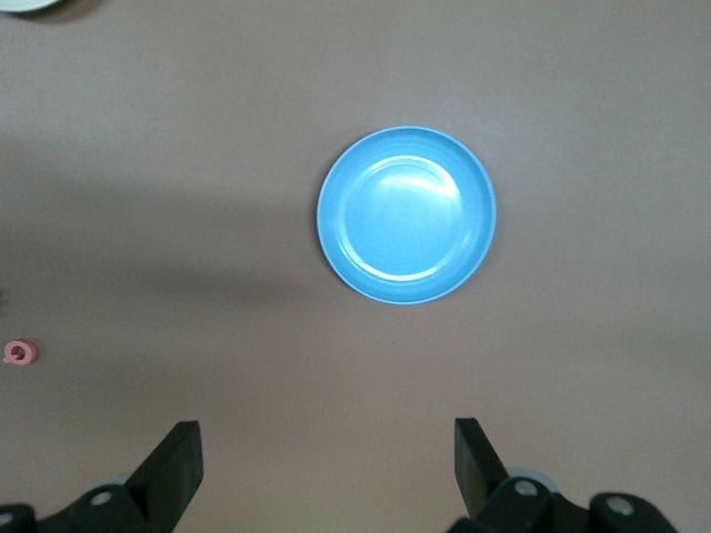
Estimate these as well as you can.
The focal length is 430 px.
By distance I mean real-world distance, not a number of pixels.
Please compute the straight-line distance between the spot at (x=452, y=430) and the spot at (x=140, y=337).
Answer:
Approx. 16.3 inches
Please compute the straight-line distance between the spot at (x=38, y=134) and the spot at (x=541, y=448).
Answer:
Approx. 28.4 inches
Please compute the straight-line distance between the spot at (x=646, y=428) and the spot at (x=501, y=150).
Answer:
Approx. 16.4 inches
what is distance of the spot at (x=646, y=428) to the camera
Answer:
Approx. 22.2 inches
From the camera, how far is the spot at (x=501, y=150)?
Answer:
Approx. 19.1 inches
